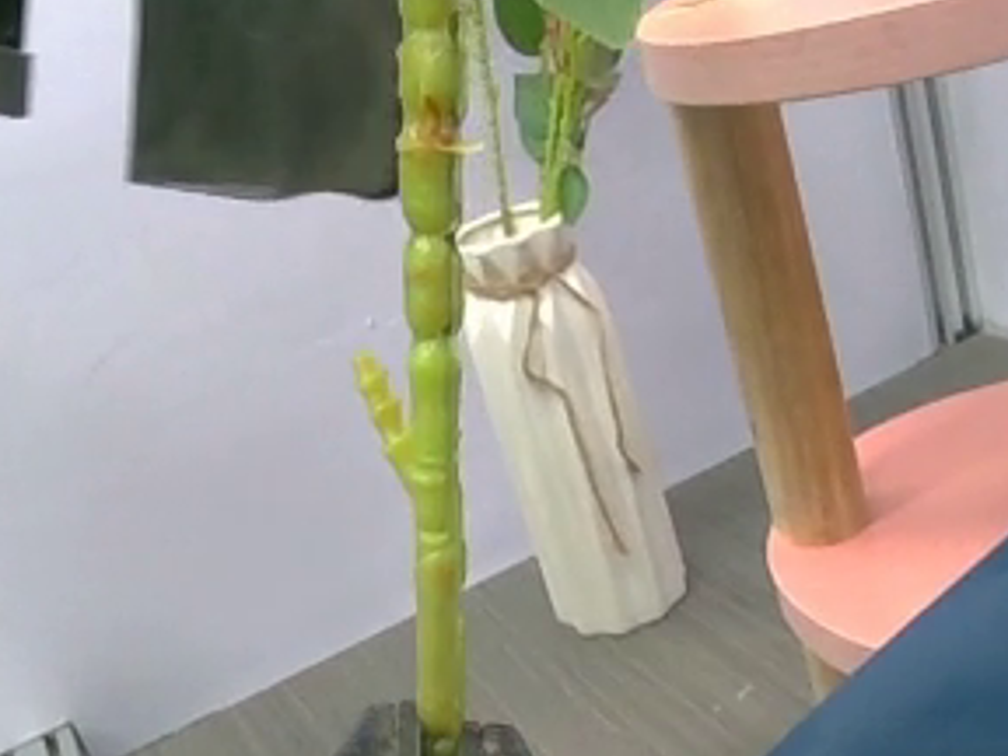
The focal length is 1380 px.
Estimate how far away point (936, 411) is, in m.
0.48
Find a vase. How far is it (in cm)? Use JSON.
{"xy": [540, 327], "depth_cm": 71.1}
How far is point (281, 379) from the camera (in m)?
0.89
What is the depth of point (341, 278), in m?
0.88
